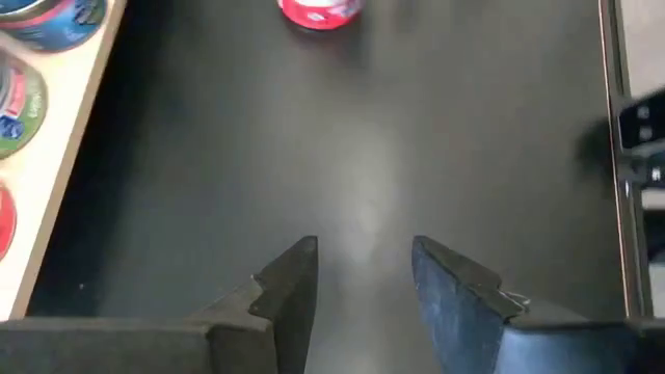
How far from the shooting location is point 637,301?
0.861 ft

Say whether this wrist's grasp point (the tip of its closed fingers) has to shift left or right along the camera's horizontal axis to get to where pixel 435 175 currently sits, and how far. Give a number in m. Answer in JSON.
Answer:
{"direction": "right", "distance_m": 0.074}

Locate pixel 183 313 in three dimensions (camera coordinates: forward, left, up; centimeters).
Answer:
(25.6, 11.6, -9.4)

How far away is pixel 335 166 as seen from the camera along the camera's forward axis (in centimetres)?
28.1

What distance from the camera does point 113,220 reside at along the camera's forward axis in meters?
0.268

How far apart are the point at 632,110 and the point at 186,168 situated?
1.235 feet

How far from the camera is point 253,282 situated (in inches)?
2.84

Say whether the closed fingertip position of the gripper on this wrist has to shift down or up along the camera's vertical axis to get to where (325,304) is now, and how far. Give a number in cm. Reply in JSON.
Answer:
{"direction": "down", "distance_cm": 6.9}

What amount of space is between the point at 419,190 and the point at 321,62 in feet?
0.464

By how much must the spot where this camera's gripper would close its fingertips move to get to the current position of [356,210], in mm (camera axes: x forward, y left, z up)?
(164, -7, 3)

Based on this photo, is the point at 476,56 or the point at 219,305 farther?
the point at 476,56

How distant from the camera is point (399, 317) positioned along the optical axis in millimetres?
258

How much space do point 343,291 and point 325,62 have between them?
0.196m

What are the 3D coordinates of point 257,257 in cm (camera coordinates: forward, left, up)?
(26.5, 6.2, -5.3)

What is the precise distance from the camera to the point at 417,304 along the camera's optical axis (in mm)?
260

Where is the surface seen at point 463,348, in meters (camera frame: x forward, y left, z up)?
(0.072, -0.028, -0.034)

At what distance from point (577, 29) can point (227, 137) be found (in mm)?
337

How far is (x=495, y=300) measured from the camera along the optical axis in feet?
0.209

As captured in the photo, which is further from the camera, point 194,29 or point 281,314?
point 194,29

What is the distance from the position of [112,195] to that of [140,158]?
0.037 m

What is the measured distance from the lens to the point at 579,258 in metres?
0.269

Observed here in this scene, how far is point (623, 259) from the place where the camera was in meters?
0.270

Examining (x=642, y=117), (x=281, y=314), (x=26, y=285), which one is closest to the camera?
(x=281, y=314)

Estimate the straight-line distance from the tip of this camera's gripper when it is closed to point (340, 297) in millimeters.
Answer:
164

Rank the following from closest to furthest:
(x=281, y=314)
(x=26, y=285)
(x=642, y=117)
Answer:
(x=281, y=314)
(x=26, y=285)
(x=642, y=117)

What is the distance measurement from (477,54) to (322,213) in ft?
0.663
